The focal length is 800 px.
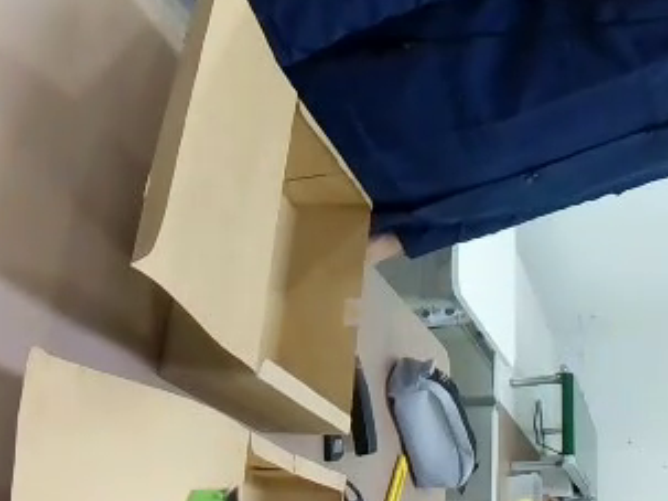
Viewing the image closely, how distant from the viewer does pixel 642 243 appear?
338.8cm

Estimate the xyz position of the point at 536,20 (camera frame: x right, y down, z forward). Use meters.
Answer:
(0.198, -0.231, 0.759)

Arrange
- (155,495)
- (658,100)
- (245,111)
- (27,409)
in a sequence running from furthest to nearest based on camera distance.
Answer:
(658,100), (245,111), (155,495), (27,409)

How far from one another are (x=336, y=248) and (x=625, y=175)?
337mm

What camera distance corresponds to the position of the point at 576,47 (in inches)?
29.50

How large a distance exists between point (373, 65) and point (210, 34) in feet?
1.220

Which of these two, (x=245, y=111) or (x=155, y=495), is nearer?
(x=155, y=495)

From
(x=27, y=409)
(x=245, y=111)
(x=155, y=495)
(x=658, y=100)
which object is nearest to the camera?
(x=27, y=409)

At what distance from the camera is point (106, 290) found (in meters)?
0.551

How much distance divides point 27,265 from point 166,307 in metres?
0.155

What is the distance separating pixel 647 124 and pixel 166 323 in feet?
1.711

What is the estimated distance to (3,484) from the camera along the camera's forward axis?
1.425 ft

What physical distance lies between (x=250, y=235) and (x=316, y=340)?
21.8cm

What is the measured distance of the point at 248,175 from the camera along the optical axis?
0.552 metres

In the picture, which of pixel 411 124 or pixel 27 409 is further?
pixel 411 124

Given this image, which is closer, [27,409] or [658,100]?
[27,409]

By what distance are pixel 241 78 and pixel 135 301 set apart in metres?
0.179

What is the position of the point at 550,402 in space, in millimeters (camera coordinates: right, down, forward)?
(676, 480, 2425)

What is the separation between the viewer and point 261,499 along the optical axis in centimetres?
67.3

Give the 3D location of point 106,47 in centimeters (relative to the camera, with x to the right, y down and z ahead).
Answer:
(-17.0, -14.9, 56.6)

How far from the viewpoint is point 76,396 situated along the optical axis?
1.326ft

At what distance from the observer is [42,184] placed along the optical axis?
1.631ft

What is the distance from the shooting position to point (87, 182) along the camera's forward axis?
0.539m
